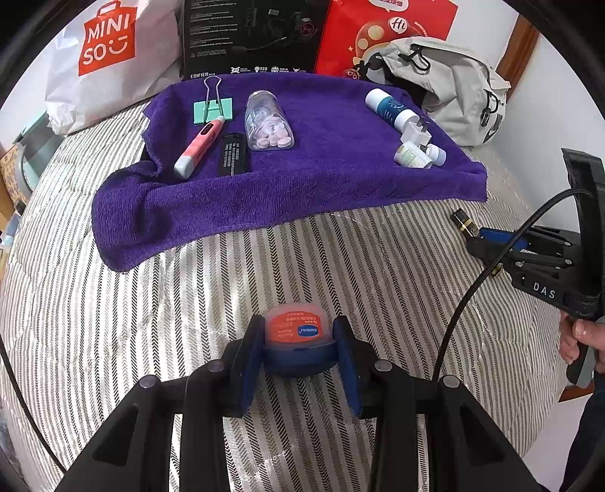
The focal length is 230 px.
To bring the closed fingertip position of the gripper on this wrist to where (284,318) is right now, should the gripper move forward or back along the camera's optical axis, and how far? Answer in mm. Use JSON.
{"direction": "back", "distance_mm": 18}

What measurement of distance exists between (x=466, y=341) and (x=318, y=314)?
0.13 m

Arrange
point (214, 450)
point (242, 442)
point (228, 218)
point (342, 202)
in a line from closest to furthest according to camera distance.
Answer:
point (214, 450) → point (242, 442) → point (228, 218) → point (342, 202)

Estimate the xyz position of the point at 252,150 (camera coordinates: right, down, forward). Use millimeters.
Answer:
(-41, -98, 185)

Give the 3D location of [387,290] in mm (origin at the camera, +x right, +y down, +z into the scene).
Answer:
(60, 19, 149)

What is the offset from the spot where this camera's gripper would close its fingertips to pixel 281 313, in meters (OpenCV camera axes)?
(-0.008, -0.009, -0.015)

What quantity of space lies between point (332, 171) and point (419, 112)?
242mm

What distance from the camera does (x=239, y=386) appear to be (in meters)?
0.07

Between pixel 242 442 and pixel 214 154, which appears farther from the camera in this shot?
pixel 214 154

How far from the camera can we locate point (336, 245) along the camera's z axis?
0.16m

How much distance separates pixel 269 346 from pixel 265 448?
0.196 ft

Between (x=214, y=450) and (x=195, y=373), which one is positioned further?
(x=195, y=373)

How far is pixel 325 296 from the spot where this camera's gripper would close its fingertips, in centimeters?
2.4

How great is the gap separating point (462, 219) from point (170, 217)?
0.827ft

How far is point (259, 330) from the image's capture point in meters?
0.11

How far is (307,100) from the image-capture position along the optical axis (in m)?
0.25

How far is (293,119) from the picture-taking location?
221mm

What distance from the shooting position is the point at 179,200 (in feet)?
0.39

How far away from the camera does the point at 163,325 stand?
0.12 meters

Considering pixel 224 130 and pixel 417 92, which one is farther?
pixel 417 92

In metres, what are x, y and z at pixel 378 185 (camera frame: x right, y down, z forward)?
(0.059, -0.057, 0.158)

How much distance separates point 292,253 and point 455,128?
359 mm

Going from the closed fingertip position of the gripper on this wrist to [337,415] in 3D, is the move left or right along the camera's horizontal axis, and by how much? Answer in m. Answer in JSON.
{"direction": "right", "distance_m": 0.021}

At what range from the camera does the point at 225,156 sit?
0.16 metres

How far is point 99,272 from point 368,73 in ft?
1.47

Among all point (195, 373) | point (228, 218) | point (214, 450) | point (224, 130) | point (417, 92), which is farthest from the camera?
point (417, 92)

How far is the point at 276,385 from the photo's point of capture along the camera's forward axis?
0.367 feet
